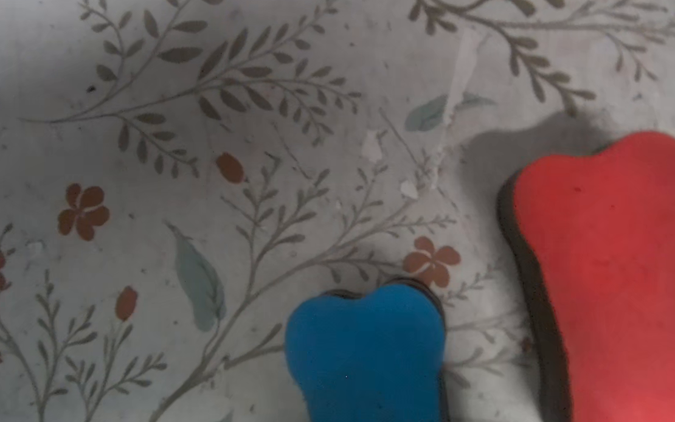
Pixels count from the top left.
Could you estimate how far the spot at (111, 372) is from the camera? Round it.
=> About 0.12 m from the camera.
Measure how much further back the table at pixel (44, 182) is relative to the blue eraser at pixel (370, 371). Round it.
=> Just about 0.04 m.
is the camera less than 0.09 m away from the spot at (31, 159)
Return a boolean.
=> False
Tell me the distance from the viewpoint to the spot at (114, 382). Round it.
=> Somewhere near 0.12 m.
